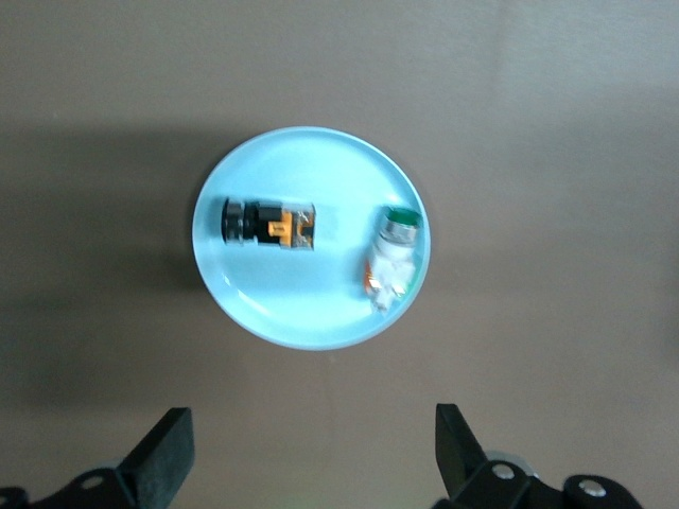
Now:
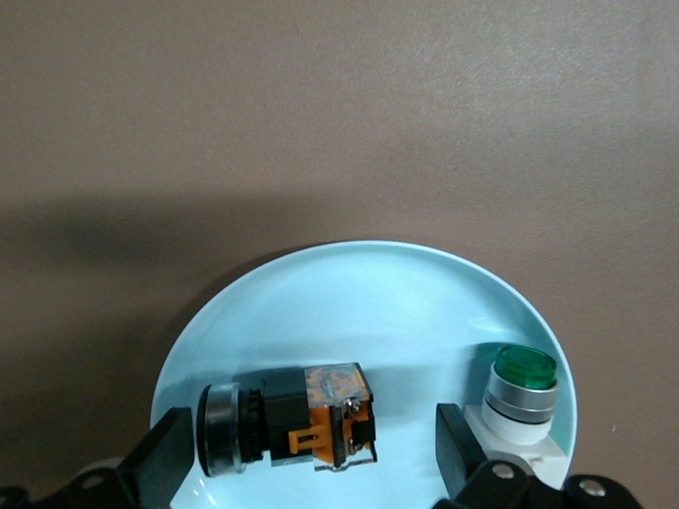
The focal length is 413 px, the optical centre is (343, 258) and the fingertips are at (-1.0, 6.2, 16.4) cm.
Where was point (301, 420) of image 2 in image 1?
[276, 218]
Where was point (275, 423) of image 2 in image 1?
[262, 218]
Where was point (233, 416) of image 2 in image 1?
[241, 213]
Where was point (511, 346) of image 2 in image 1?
[398, 206]
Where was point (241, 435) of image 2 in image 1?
[244, 224]
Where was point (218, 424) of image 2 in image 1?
[233, 215]
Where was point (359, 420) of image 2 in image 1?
[307, 226]
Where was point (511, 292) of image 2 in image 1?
[402, 174]
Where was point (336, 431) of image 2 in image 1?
[294, 228]
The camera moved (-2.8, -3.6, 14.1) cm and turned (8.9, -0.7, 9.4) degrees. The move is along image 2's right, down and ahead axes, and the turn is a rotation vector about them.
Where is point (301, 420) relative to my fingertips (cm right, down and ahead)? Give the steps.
Same point in image 1: (276, 218)
Lens distortion: small
Without the rotation = (276, 218) rotated by (-8.9, 0.7, -9.4) degrees = (281, 293)
Disparity in y = 293 - 420 = -127 px
Pixels from centre = 293 - 258 = 35 px
Depth = (focal length * move down - pixels from centre * move ahead) / disparity = (413 * (-3.6) - 35 * 14.1) / (-127) = (-1486.8 - 493.5) / (-127) = -1980.3 / (-127) = 15.6 cm
Right of the camera = (x - centre x) * depth / focal length = (301 - 343) * 15.6 / 413 = -1.6 cm
Down from the camera = (y - centre y) * depth / focal length = (420 - 258) * 15.6 / 413 = 6.1 cm
From the fingertips = (right, down, depth) - fingertips = (-1.6, 6.1, 15.6) - (-1.0, 6.2, 16.4) = (-0.6, -0.1, -0.8) cm
Between the fingers? yes
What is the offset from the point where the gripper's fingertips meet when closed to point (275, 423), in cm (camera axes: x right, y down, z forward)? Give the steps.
Same point in image 1: (262, 218)
Lens distortion: small
Without the rotation = (262, 218) rotated by (-8.9, 0.7, -9.4) degrees = (267, 295)
Disparity in y = 295 - 423 = -128 px
Pixels from centre = 295 - 258 = 37 px
Depth = (focal length * move down - pixels from centre * move ahead) / disparity = (413 * (-3.6) - 37 * 14.1) / (-128) = (-1486.8 - 521.7) / (-128) = -2008.5 / (-128) = 15.7 cm
Right of the camera = (x - centre x) * depth / focal length = (275 - 343) * 15.7 / 413 = -2.6 cm
Down from the camera = (y - centre y) * depth / focal length = (423 - 258) * 15.7 / 413 = 6.3 cm
From the fingertips = (right, down, depth) - fingertips = (-2.6, 6.3, 15.7) - (-1.0, 6.2, 16.4) = (-1.6, 0.1, -0.7) cm
Between the fingers? yes
